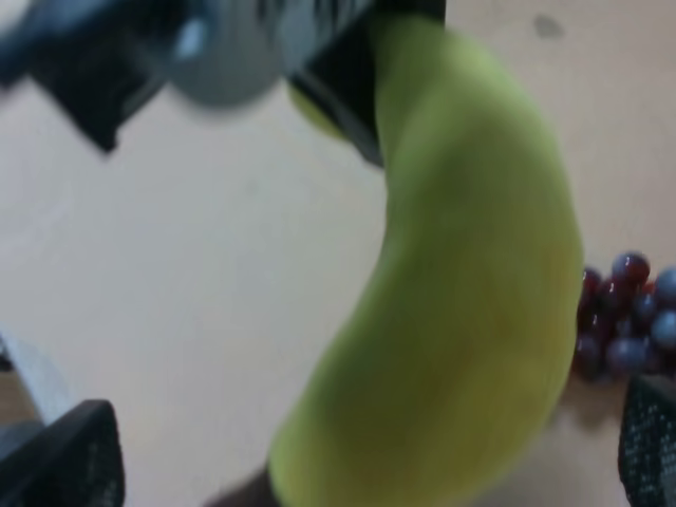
Measured point to point, the spot at pixel x=132, y=136 and the banana at x=475, y=297 are 39.1 cm apart.
Seen from the camera, of the spot at pixel x=132, y=136 and the banana at x=475, y=297 the further one is the spot at pixel x=132, y=136.
In the depth comparison of the spot at pixel x=109, y=398 and the spot at pixel x=357, y=157, the closer one is the spot at pixel x=109, y=398.
The depth of the spot at pixel x=131, y=187 is 45.0 cm.
Between the spot at pixel x=1, y=172 and the spot at pixel x=405, y=459, the lens is nearest to the spot at pixel x=405, y=459.
